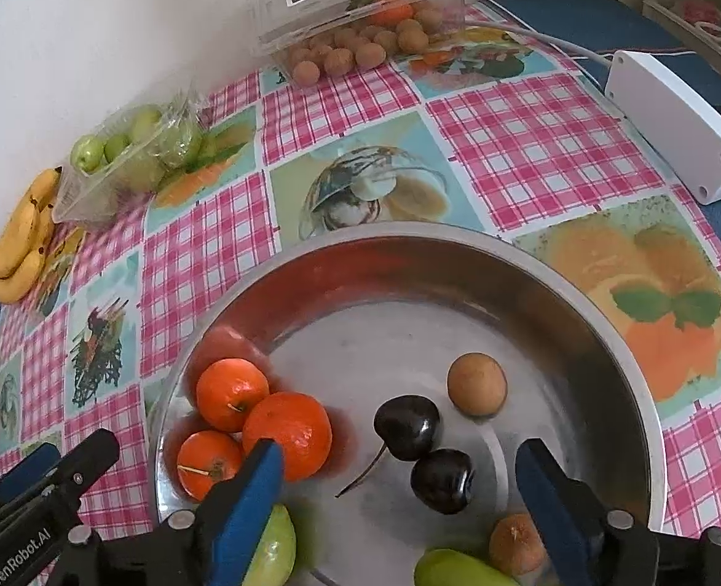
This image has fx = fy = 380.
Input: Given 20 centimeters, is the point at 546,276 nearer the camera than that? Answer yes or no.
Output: Yes
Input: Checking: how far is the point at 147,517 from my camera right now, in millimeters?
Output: 185
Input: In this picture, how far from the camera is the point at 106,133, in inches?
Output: 13.2
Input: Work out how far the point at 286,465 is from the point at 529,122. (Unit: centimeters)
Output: 24.9
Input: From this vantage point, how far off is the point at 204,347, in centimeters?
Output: 18.3
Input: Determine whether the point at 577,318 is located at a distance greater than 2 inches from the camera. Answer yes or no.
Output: Yes
